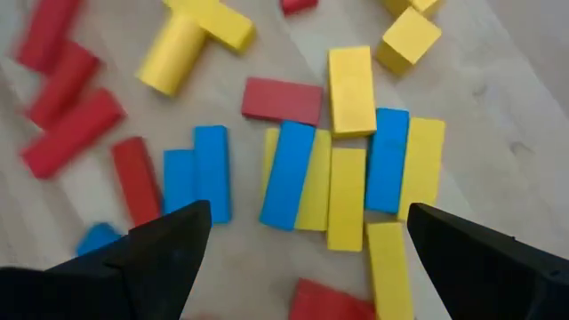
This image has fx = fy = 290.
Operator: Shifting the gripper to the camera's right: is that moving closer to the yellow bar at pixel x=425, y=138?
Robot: Yes
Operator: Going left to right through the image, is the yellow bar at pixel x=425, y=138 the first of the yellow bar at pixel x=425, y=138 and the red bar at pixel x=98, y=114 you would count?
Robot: No
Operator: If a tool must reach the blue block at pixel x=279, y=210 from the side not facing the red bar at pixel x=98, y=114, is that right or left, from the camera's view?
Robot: Right
